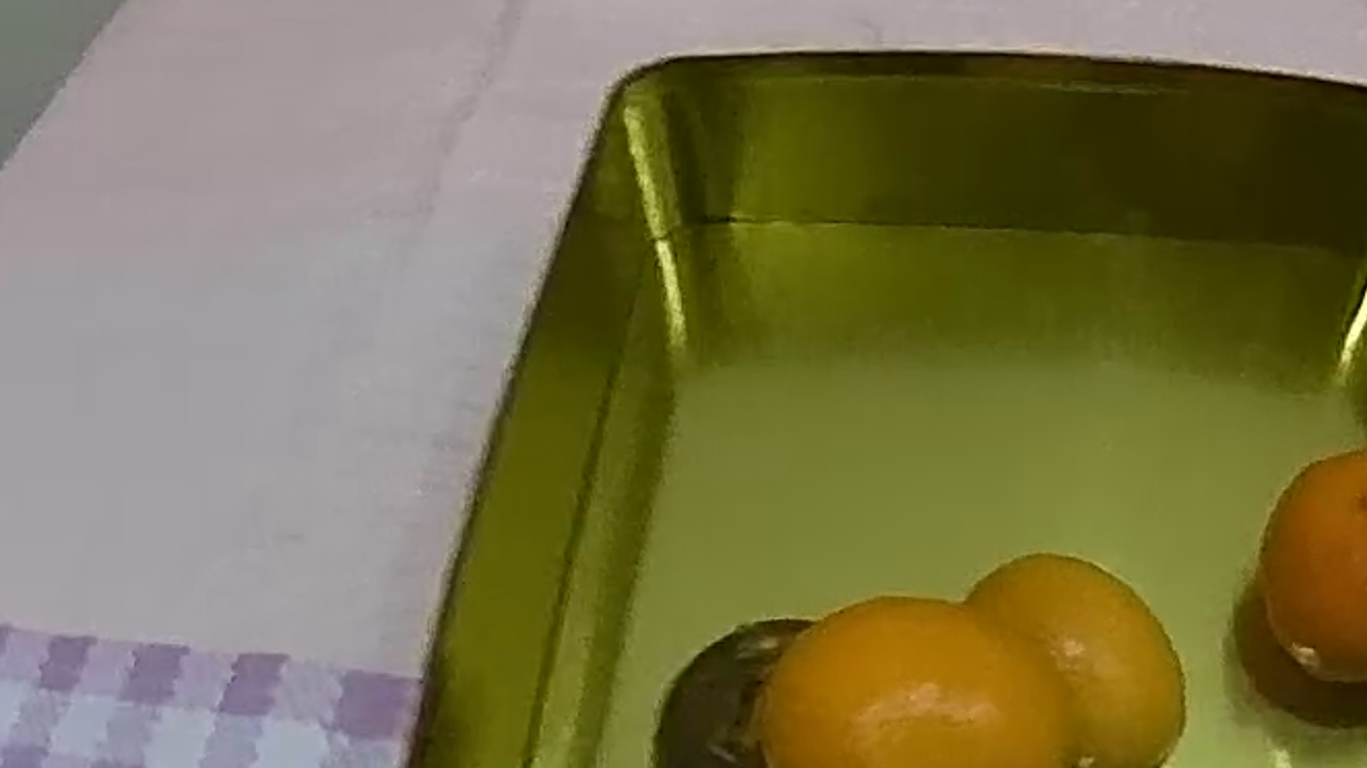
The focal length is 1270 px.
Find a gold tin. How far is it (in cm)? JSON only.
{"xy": [857, 323], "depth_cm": 25.5}
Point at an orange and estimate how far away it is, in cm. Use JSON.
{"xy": [915, 733], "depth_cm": 15.6}
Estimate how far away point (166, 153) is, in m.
0.320
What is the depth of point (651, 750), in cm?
21.2
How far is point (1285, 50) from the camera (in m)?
0.293
